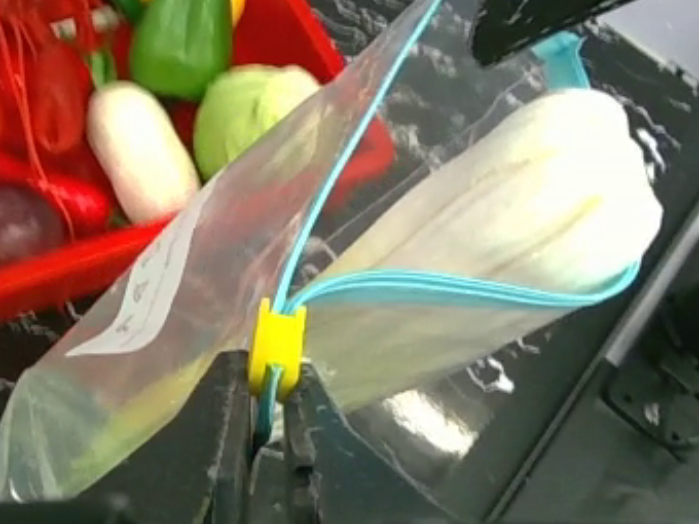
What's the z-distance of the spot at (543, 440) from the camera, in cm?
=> ~55.4 centimeters
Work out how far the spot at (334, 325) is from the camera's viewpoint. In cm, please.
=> ~19.1 centimeters
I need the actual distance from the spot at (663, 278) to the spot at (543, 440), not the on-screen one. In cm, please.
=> ~17.9 centimeters
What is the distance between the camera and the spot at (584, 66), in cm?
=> ~74.1 centimeters
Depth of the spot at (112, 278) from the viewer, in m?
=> ~0.502 meters
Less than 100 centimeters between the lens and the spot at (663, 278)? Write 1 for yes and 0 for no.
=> 1
